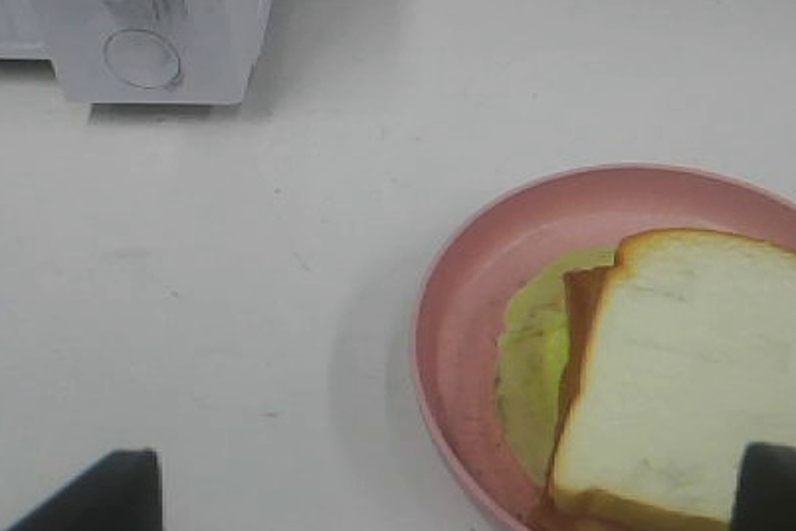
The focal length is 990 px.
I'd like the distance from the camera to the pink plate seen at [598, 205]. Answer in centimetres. around 46.6 cm
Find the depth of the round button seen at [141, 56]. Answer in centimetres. around 48.9 cm
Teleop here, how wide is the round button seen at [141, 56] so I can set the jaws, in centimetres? around 3.6 cm
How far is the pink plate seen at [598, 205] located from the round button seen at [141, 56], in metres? around 0.235 m
